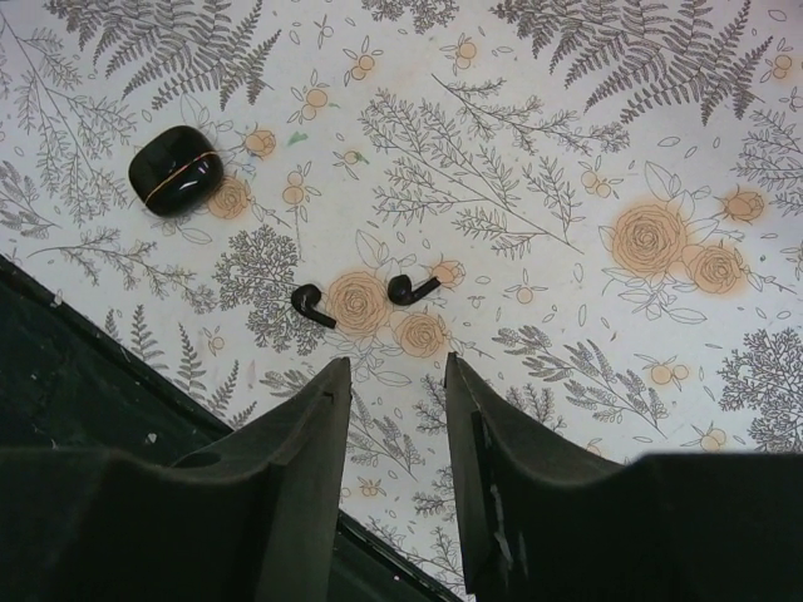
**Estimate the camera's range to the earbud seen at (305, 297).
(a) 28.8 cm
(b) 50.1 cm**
a

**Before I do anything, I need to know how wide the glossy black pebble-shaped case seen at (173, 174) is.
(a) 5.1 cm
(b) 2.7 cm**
a

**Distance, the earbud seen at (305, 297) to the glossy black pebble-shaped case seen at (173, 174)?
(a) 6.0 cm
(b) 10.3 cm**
b

